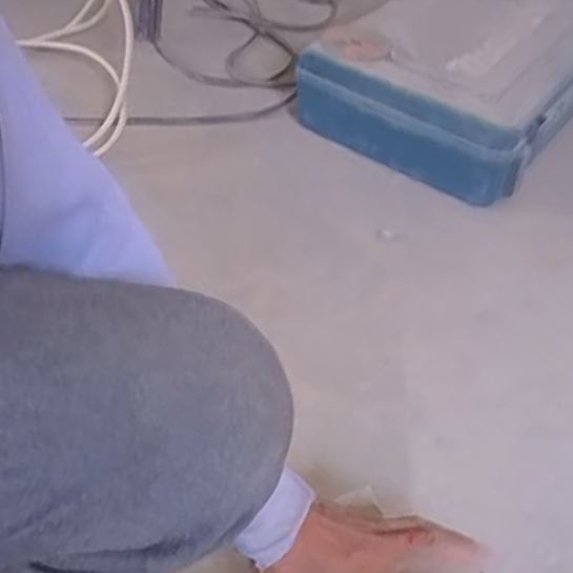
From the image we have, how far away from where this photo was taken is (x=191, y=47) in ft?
3.690

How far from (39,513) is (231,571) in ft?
1.044

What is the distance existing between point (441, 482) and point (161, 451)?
0.421 m

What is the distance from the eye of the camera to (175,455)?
0.284 meters

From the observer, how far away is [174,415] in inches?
11.21

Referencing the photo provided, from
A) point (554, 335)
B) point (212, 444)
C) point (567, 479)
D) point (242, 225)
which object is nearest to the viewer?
point (212, 444)

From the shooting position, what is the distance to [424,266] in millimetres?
843

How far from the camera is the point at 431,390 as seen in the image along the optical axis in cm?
72.7

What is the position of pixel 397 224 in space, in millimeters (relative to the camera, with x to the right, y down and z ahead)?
(133, -72, 877)

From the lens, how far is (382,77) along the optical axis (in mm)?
877

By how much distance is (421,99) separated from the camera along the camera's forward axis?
2.823 ft

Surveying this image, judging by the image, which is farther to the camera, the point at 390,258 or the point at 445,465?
the point at 390,258

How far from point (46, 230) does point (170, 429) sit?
0.429 ft

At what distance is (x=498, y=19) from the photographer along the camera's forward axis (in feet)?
3.283

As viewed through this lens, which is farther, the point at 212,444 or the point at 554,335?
the point at 554,335

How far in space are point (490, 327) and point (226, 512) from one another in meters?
0.554

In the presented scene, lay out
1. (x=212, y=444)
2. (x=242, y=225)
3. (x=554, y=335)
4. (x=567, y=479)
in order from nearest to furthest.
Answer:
1. (x=212, y=444)
2. (x=567, y=479)
3. (x=554, y=335)
4. (x=242, y=225)

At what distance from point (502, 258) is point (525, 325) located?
9.8 cm

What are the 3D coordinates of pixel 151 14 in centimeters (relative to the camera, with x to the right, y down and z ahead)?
(-19.7, -39.8, 111.7)

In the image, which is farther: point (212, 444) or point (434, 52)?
point (434, 52)

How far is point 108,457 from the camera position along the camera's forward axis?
0.287 metres

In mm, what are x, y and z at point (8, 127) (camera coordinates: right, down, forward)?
(-115, -65, 313)

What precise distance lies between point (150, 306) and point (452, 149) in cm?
64.0
